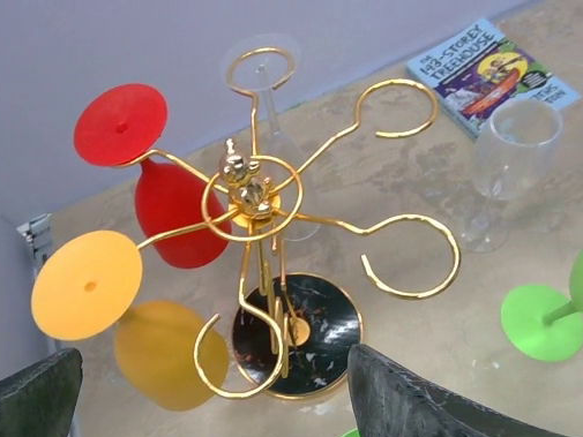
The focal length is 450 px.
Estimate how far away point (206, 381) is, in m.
0.23
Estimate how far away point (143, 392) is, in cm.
35.8
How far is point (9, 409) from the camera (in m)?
0.10
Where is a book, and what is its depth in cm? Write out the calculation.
Position in the image: (479, 69)
Edge pixels: (453, 120), (523, 50)
Span in the image = sqrt((523 - 453)^2 + (120 - 50)^2) = 99 px
True span: about 14.5 cm
Distance from the camera = focal length * true span / span in the image = 450 * 14.5 / 99 = 65.9 cm
